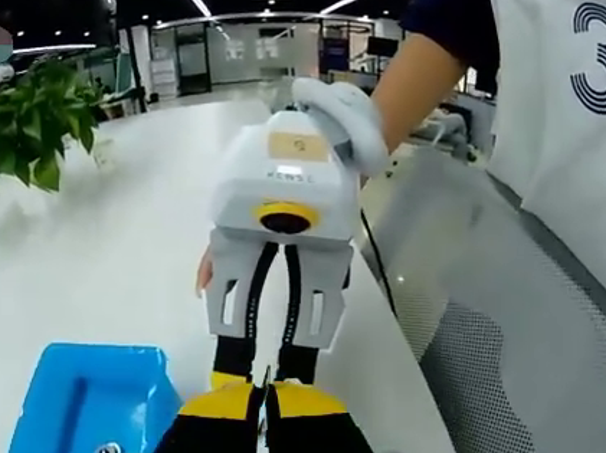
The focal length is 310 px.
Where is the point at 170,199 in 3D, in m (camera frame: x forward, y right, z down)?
(0.535, -0.249, -0.055)

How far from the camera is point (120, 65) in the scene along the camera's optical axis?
1.323 metres

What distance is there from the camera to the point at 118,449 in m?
0.157

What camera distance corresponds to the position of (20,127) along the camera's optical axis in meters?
0.337

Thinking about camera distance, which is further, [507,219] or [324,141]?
[507,219]

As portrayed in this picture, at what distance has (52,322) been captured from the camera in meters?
0.260

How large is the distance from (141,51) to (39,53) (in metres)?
2.226

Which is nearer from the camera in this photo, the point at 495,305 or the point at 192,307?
the point at 495,305

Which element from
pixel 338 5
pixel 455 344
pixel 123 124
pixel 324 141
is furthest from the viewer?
pixel 338 5

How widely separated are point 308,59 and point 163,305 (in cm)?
651.5

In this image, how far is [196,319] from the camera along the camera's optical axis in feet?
0.973

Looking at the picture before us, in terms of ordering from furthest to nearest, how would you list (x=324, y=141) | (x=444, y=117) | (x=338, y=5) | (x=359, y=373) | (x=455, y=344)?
1. (x=338, y=5)
2. (x=444, y=117)
3. (x=455, y=344)
4. (x=359, y=373)
5. (x=324, y=141)

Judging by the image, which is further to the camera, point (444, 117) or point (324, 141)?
point (444, 117)

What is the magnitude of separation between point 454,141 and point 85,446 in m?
2.703

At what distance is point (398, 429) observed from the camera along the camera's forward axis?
0.201 metres

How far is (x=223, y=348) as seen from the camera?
0.160 m

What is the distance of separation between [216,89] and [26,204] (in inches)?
232.91

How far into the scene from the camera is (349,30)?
17.946ft

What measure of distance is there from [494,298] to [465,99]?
4030mm

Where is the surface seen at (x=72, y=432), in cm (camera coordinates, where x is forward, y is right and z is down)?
(15.8, -19.2, 17.7)

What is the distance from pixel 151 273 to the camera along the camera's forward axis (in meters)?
0.353

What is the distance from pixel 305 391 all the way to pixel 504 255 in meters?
0.267

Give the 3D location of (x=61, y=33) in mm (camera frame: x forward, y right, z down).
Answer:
(3260, -4049, -3612)
